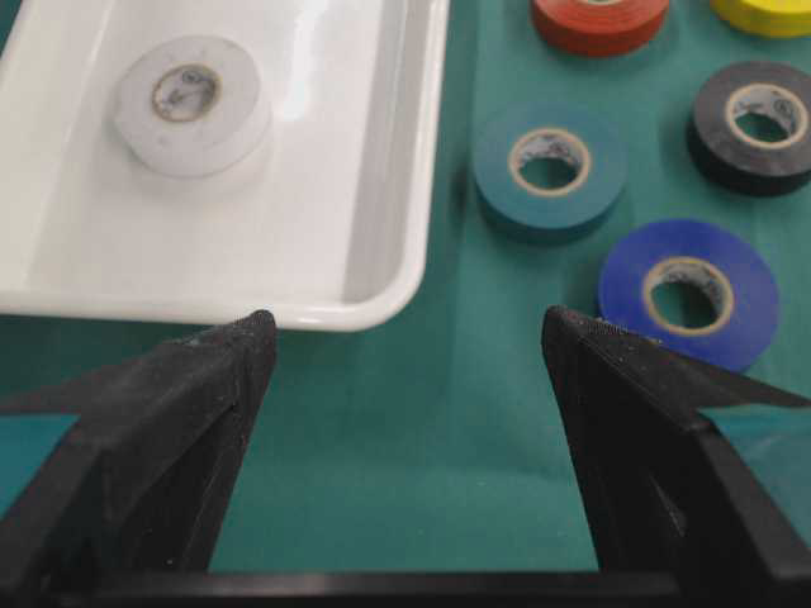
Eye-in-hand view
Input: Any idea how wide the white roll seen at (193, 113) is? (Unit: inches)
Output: 2.9 inches
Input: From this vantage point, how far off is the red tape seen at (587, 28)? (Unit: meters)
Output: 0.404 meters
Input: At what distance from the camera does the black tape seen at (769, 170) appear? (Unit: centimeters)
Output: 36.0 centimeters
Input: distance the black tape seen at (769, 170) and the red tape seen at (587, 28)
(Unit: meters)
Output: 0.114 meters
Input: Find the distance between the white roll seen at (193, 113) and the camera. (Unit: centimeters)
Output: 40.4 centimeters
